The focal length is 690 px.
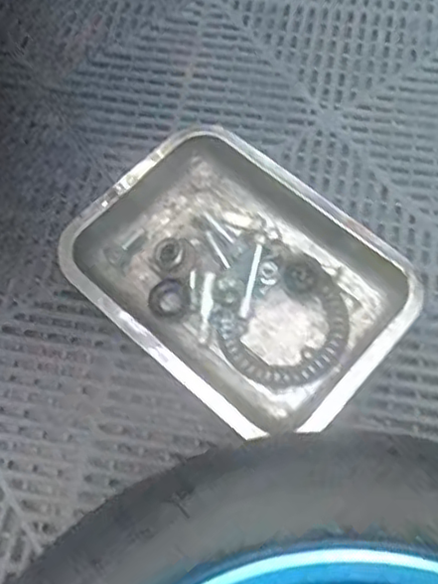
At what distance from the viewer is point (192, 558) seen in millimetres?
386

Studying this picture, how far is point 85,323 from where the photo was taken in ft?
1.87

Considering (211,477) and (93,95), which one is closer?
(211,477)

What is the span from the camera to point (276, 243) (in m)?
0.57

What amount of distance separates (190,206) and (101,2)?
0.27 metres

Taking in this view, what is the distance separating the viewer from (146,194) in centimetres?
58.5

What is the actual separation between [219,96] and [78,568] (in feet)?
1.43

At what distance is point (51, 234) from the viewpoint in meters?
0.61

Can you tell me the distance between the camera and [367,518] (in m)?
0.39

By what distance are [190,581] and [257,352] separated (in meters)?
0.20

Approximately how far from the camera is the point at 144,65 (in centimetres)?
66.9

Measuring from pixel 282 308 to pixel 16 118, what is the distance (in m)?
0.32

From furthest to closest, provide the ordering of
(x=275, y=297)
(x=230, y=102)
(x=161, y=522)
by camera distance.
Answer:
(x=230, y=102)
(x=275, y=297)
(x=161, y=522)

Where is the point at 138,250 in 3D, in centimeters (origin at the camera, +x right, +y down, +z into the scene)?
(-6.7, -3.5, 58.1)

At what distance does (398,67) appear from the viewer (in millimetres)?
655

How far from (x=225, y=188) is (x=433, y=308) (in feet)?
0.67

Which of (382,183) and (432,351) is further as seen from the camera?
(382,183)

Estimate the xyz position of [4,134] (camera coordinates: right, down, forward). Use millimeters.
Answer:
(-201, -148, 650)

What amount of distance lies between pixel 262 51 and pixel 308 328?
29.0 centimetres

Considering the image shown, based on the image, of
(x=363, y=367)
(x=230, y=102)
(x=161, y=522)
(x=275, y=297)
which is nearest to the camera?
(x=161, y=522)

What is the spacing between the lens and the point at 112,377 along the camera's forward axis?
546 mm

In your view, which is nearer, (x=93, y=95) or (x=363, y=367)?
(x=363, y=367)

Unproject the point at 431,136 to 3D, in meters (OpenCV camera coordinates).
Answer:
(0.193, -0.141, 0.619)
